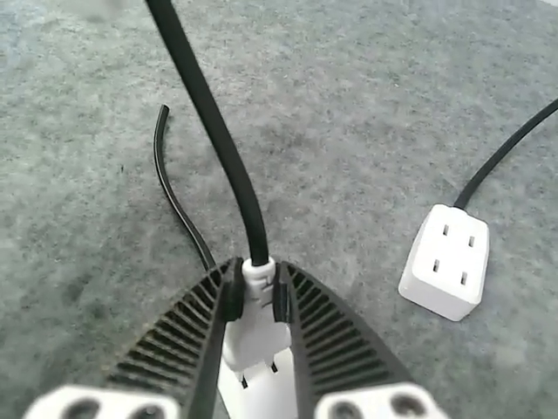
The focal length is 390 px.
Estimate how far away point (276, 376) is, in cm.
14.2
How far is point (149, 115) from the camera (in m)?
0.237
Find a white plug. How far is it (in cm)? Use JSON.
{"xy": [442, 278], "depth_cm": 16.3}
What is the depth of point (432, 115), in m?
0.248
